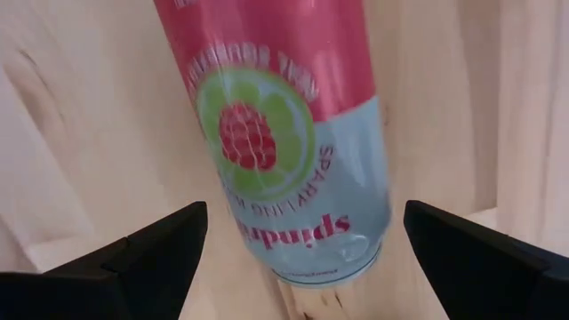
Input: Work out how far the spot at (x=229, y=283) is from the camera's viewpoint.
[A] 18.6 centimeters [B] 76.8 centimeters [C] 37.8 centimeters [D] 156.1 centimeters
Output: A
Input: 4 centimeters — is the spot at (x=153, y=277) closer than that to the camera?
[A] Yes [B] No
Output: B
Input: I need to know which is nearer the camera, the spot at (x=465, y=16) or the spot at (x=356, y=245).
[A] the spot at (x=465, y=16) [B] the spot at (x=356, y=245)
Output: B
Input: Judging from the image, how far is the spot at (x=532, y=36) from the spot at (x=43, y=216)?
[A] 55.1 centimeters [B] 20.1 centimeters [C] 28.1 centimeters [D] 39.4 centimeters
Output: C
Input: Compute the depth of the spot at (x=43, y=216) in camera coordinates.
[A] 30.3 centimeters [B] 105.3 centimeters [C] 16.2 centimeters [D] 56.5 centimeters
Output: C
Input: How far away from the viewer does the spot at (x=532, y=36) sit?
[A] 8.2 centimeters [B] 14.4 centimeters [C] 25.3 centimeters
Output: B
Input: What's the length of the vector from the spot at (x=465, y=16) to the spot at (x=356, y=245)?
[A] 24.4 centimeters [B] 12.6 centimeters
Output: B
Input: The spot at (x=315, y=305) is how far from the camera?
[A] 8.5 centimeters [B] 29.9 centimeters [C] 12.9 centimeters [D] 19.6 centimeters
Output: D
